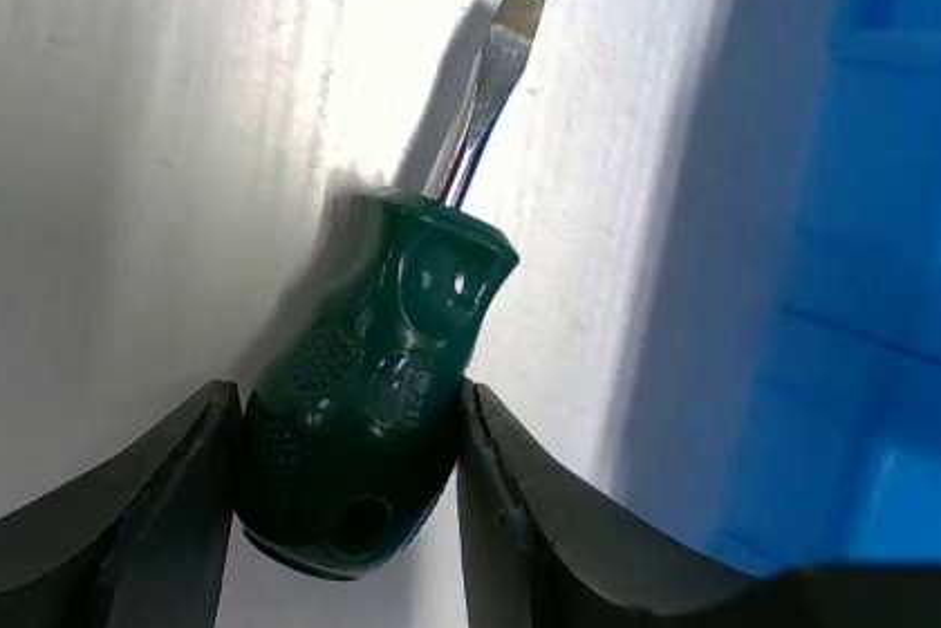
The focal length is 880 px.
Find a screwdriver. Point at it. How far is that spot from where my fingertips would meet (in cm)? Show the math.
Where the fingertips would meet: pixel (346, 405), depth ≈ 14.9 cm
Screwdriver: pixel (350, 416), depth ≈ 13.0 cm
Ahead = object depth - fingertip depth = 13.0 - 14.9 = -1.9 cm
Right of the fingertips ≈ 0.1 cm
Down from the fingertips ≈ -0.1 cm
Total distance = √(ahead² + right² + down²) = √((-1.9)² + 0.1² + (-0.1)²) = 1.9 cm
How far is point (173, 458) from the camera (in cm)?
11.0
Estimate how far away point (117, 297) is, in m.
0.146
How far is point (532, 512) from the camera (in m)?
0.091
